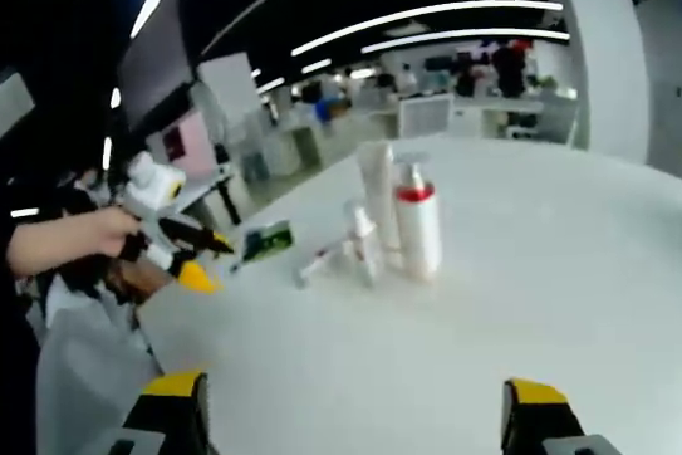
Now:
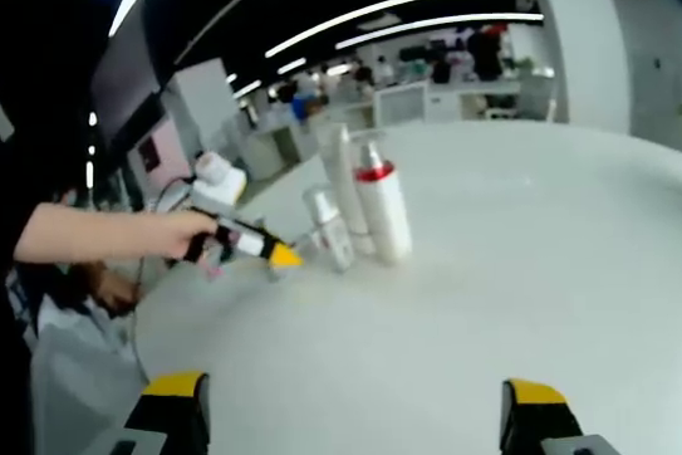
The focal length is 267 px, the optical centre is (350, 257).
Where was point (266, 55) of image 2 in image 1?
[292, 54]
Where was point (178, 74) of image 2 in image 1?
[204, 65]
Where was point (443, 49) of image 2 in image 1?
[469, 62]
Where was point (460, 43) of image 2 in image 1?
[485, 57]
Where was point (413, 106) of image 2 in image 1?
[438, 118]
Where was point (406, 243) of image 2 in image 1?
[437, 261]
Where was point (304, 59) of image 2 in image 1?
[329, 61]
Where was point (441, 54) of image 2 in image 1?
[466, 67]
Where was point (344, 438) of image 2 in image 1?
[371, 444]
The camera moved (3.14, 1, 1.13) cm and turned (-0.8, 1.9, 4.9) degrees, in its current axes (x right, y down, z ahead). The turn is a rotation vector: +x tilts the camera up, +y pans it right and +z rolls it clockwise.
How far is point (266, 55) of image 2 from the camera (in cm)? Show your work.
Same point in image 1: (292, 54)
Lens distortion: too large to triangulate
Estimated depth ~ 414.9 cm
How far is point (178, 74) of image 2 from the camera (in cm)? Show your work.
Same point in image 1: (204, 65)
Lens distortion: too large to triangulate
Estimated depth ~ 307.9 cm
